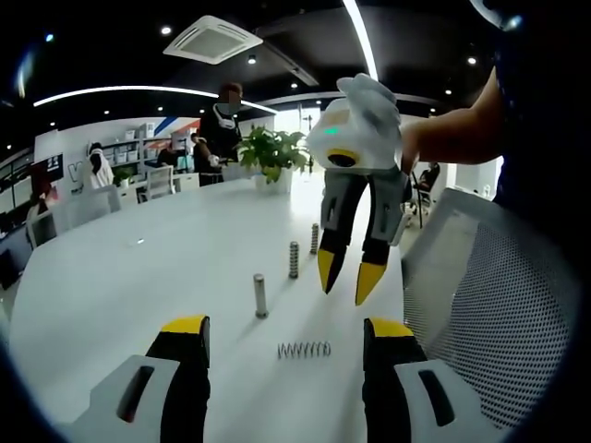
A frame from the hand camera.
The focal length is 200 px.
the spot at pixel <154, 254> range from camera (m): 0.356
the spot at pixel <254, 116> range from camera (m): 5.668
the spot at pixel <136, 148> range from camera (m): 3.476
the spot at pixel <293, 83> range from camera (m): 4.257
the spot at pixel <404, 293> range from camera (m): 0.268
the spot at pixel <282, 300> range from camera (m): 0.252
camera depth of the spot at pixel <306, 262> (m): 0.348
